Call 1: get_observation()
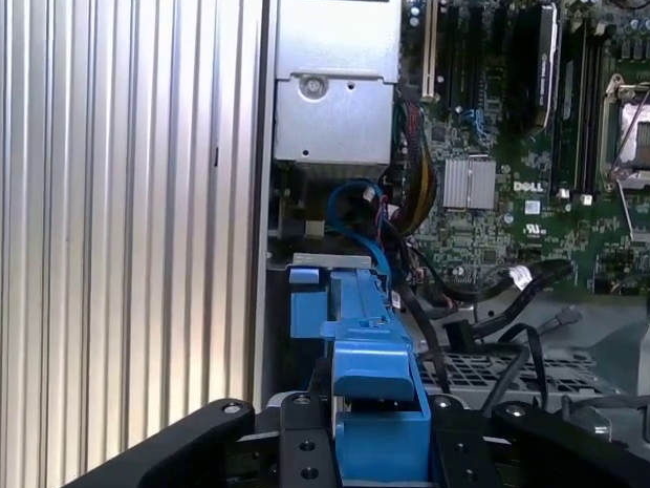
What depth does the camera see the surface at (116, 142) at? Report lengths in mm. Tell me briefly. 391mm from the camera.
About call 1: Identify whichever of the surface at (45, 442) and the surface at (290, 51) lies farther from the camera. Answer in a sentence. That would be the surface at (45, 442).
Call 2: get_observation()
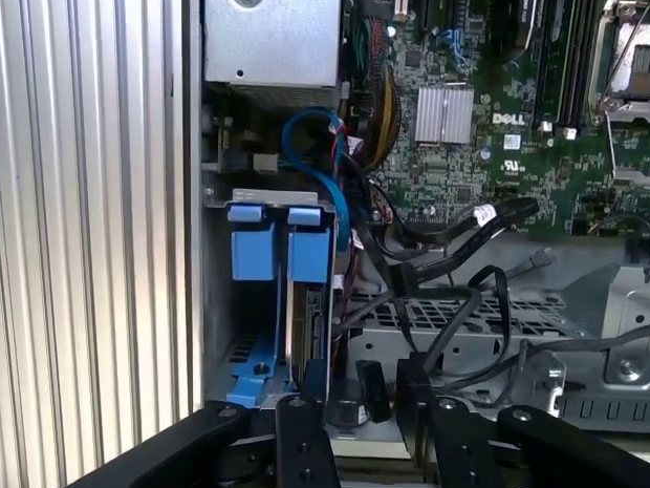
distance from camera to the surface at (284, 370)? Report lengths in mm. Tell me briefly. Around 264mm.
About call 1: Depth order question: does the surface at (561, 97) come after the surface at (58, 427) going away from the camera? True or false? False
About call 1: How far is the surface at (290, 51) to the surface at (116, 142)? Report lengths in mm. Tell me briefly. Straight line: 248mm.
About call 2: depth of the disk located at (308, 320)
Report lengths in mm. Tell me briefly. Depth: 230mm.
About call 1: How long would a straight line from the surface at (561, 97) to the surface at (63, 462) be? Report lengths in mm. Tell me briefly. approx 571mm
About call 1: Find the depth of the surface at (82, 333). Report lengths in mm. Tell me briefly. 400mm, roughly.
